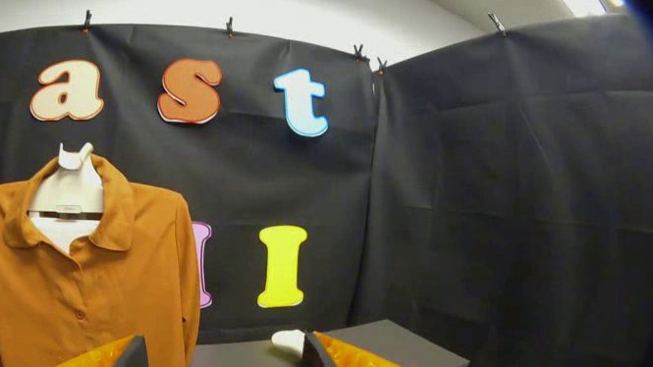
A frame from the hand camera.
measured distance pixel column 128, row 126 to the white mannequin torso at column 68, row 187: 45.8 cm
camera depth of pixel column 80, row 166: 41.6 cm
farther object (pixel column 97, row 125 | the white mannequin torso at column 68, row 187): pixel column 97, row 125
viewer distance to pixel column 146, row 39: 85.2 cm
direct distance pixel column 111, row 30–pixel column 146, row 39: 13.7 cm
pixel column 128, row 126 depth (from camera): 78.6 cm
pixel column 253, row 220 depth (from camera): 95.8 cm
